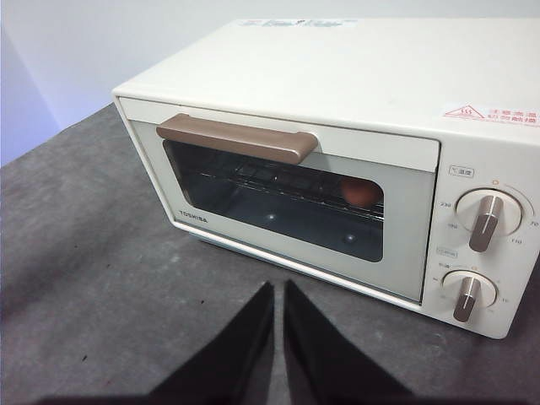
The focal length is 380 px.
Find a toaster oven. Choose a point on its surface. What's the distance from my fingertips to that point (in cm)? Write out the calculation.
Where the fingertips would meet: pixel (279, 292), depth ≈ 12.3 cm
Toaster oven: pixel (359, 155), depth ≈ 25.7 cm
Ahead = object depth - fingertip depth = 25.7 - 12.3 = 13.4 cm
Right of the fingertips ≈ 5.5 cm
Down from the fingertips ≈ -6.1 cm
Total distance = √(ahead² + right² + down²) = √(13.4² + 5.5² + (-6.1)²) = 15.7 cm
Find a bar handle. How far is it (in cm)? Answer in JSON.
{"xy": [282, 147], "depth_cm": 25.5}
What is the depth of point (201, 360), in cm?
7.7
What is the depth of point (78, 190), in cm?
61.6
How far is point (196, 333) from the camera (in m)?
0.377
